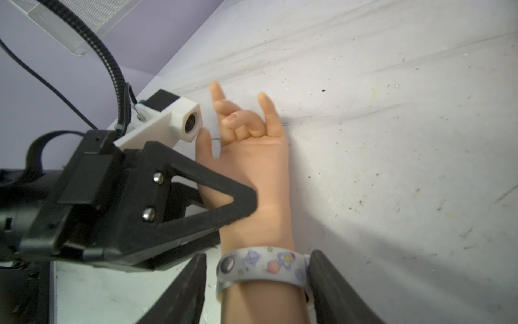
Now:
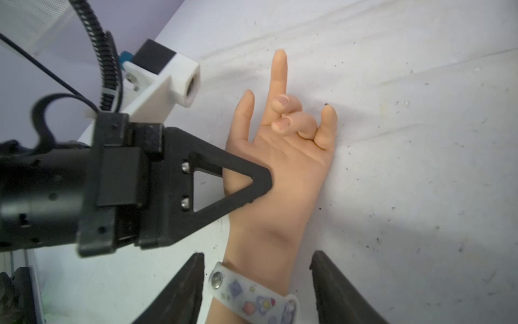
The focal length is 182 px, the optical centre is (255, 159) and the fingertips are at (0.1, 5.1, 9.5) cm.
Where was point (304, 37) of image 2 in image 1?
[309, 38]
